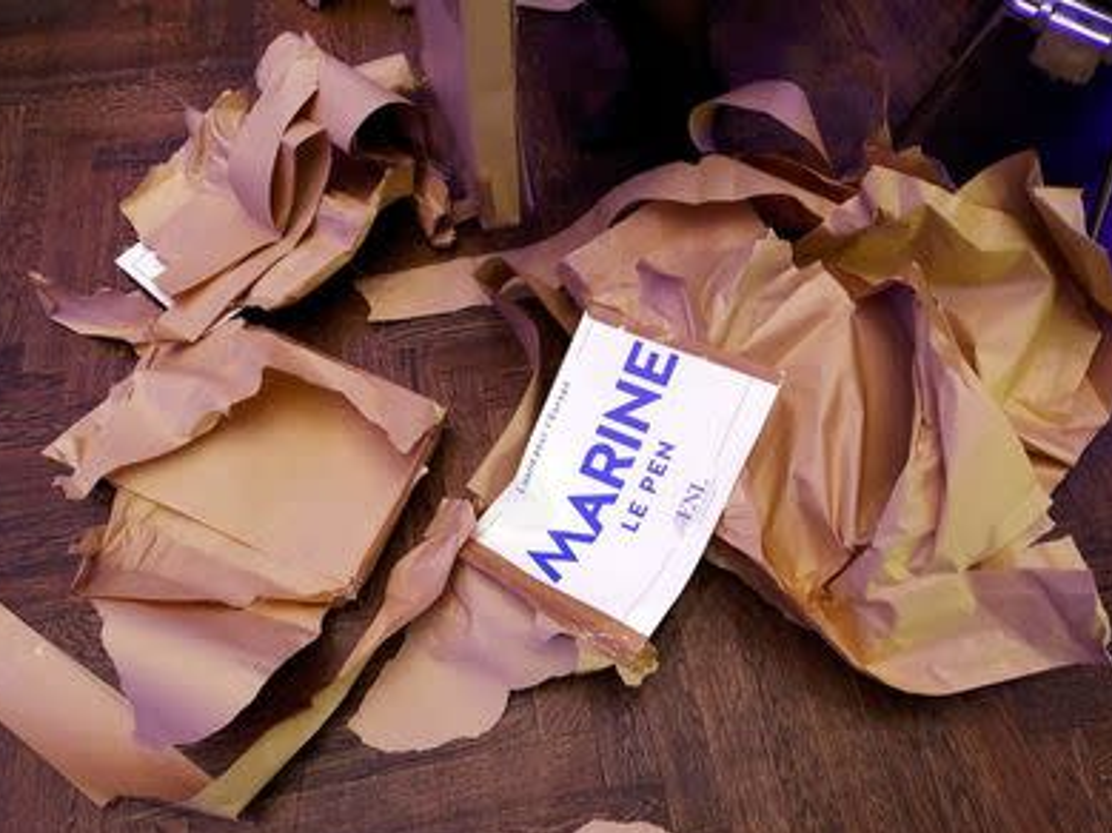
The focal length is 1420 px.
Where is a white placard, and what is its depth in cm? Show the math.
Pixel: (625, 472)
Opposite edges: (560, 589), (694, 355)
Apparent span = sqrt((694 - 560)^2 + (589 - 355)^2) = 270 px
Real span ≈ 25.1 cm
Depth = focal length * real span / apparent span = 1420 * 25.1 / 270 = 132.0 cm
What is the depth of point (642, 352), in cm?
136.4
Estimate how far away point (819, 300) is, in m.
1.346
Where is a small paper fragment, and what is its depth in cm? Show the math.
Pixel: (460, 668)
Opposite edges: (360, 737), (537, 614)
Apparent span = sqrt((537 - 360)^2 + (737 - 614)^2) = 216 px
Real span ≈ 19.3 cm
Depth = focal length * real span / apparent span = 1420 * 19.3 / 216 = 126.9 cm
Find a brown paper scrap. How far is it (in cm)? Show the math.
Pixel: (585, 229)
Opposite edges: (369, 303), (831, 201)
Apparent span = sqrt((831 - 369)^2 + (303 - 201)^2) = 473 px
Real span ≈ 47.4 cm
Depth = focal length * real span / apparent span = 1420 * 47.4 / 473 = 142.3 cm
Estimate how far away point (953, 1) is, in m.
1.773
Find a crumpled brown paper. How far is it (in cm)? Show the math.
Pixel: (871, 386)
Opposite edges: (642, 175), (1104, 614)
Apparent span = sqrt((1104 - 642)^2 + (614 - 175)^2) = 637 px
Real span ≈ 60.1 cm
Depth = focal length * real span / apparent span = 1420 * 60.1 / 637 = 134.0 cm
